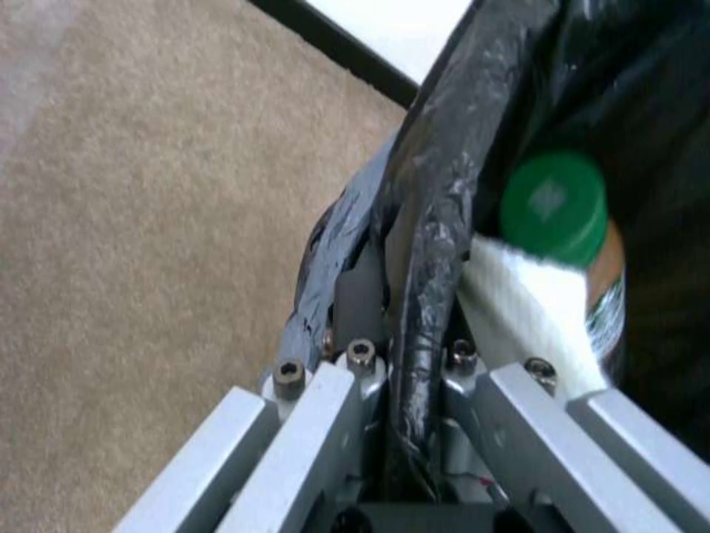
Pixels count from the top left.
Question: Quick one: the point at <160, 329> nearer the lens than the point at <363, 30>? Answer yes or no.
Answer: yes

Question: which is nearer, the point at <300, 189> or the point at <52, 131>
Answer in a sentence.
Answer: Comparing the point at <300, 189> with the point at <52, 131>, the nearer to the camera is the point at <52, 131>.

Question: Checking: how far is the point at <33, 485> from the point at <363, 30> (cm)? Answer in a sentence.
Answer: A straight line from the point at <33, 485> to the point at <363, 30> would be 67.9cm long.

